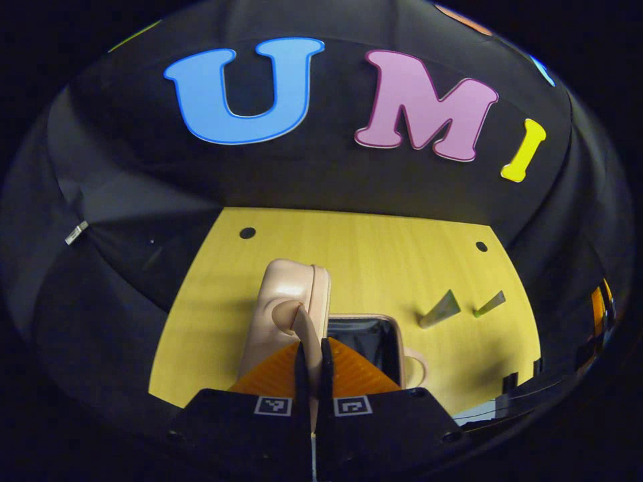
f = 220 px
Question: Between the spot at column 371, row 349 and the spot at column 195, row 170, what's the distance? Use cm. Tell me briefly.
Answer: About 69.5 centimetres apart.

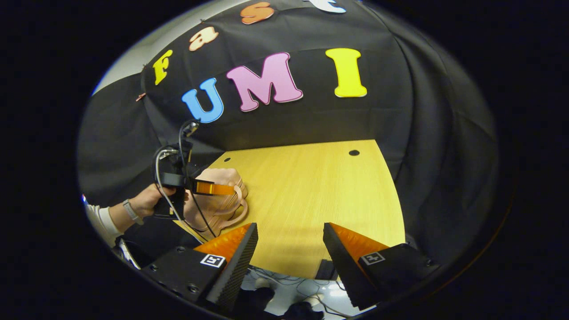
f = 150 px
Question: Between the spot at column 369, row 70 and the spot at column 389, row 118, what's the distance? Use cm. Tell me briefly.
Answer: About 29.8 centimetres apart.

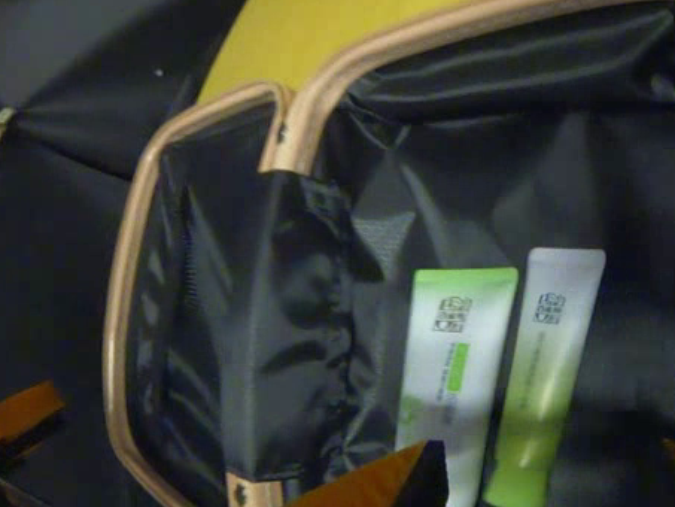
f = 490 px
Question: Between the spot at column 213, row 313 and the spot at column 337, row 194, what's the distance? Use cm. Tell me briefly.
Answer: About 11.8 centimetres apart.

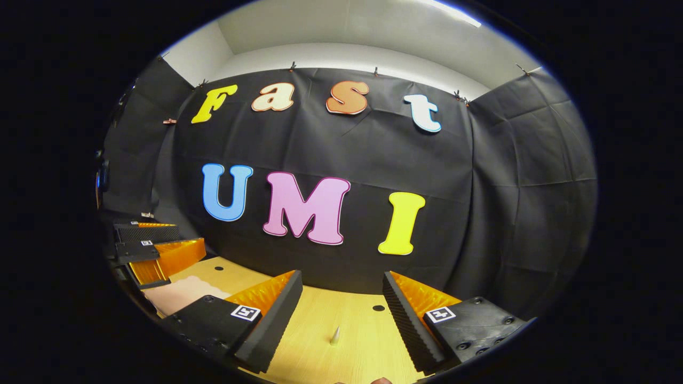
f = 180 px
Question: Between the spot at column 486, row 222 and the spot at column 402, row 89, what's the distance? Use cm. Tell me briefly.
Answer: About 87.0 centimetres apart.

